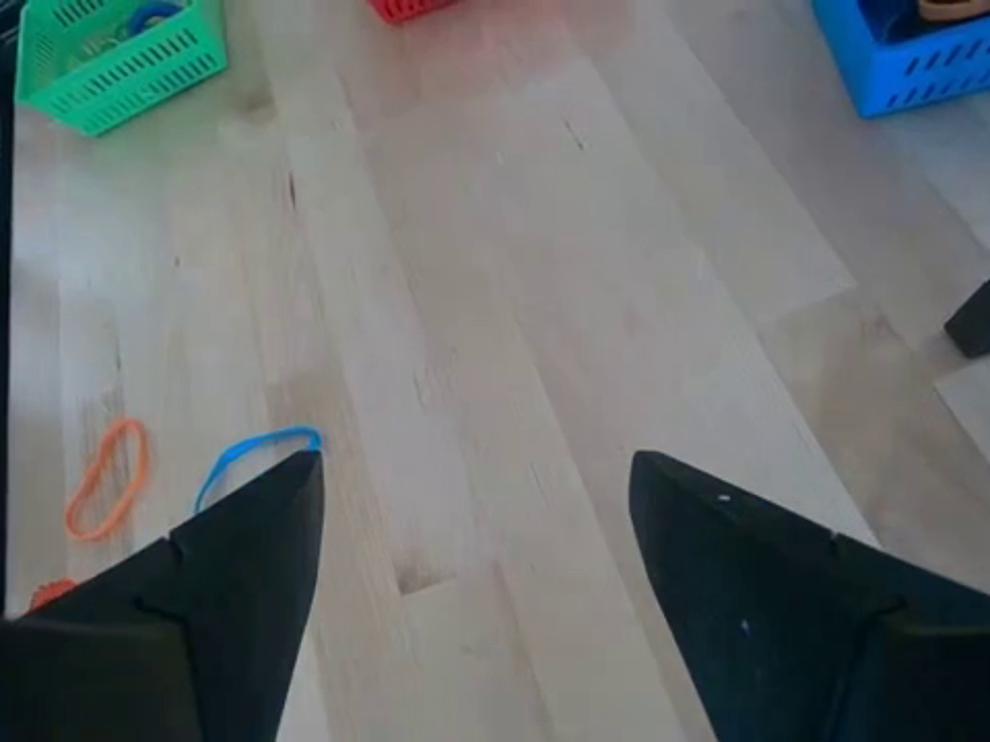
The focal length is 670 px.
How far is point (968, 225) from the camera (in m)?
0.277
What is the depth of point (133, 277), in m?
0.441
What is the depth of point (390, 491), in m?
0.323
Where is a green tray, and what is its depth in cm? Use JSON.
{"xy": [102, 73], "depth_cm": 45.8}
